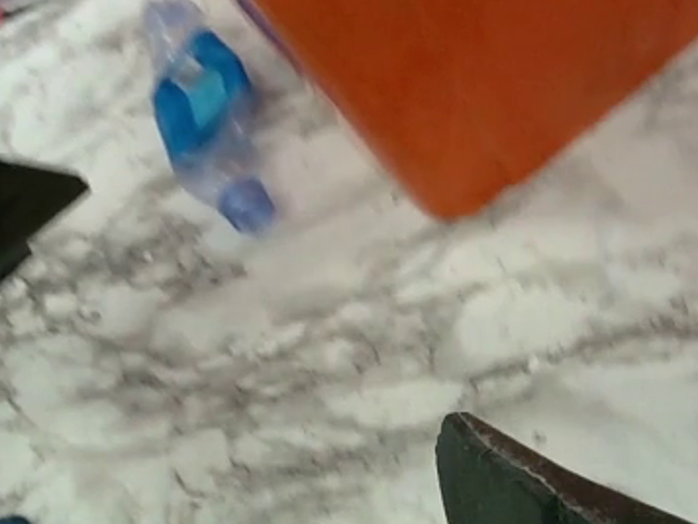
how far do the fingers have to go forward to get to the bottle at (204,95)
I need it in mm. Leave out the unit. 389
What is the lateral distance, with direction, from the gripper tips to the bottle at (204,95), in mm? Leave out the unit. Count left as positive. 16
